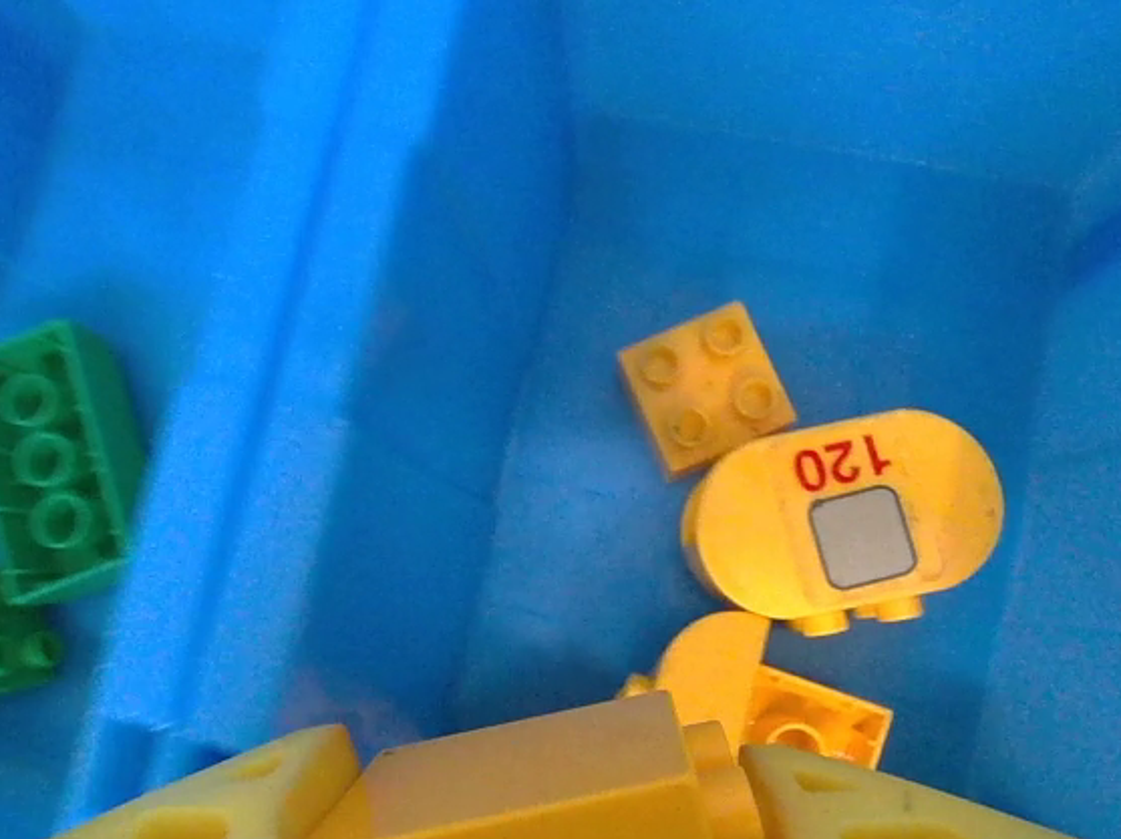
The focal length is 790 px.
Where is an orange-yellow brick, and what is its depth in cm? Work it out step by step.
Location: (701, 381)
Edges: (643, 416), (770, 360)
Apparent span = sqrt((770 - 643)^2 + (416 - 360)^2) = 139 px
True span: about 3.2 cm
Depth = focal length * true span / apparent span = 790 * 3.2 / 139 = 18.2 cm
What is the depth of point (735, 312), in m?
0.182
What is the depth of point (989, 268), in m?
0.197
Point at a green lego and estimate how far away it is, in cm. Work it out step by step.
Location: (45, 403)
Edges: (27, 332), (91, 590)
Apparent span = sqrt((91 - 27)^2 + (590 - 332)^2) = 266 px
True span: about 6.7 cm
Depth = focal length * true span / apparent span = 790 * 6.7 / 266 = 19.9 cm
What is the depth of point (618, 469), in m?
0.199
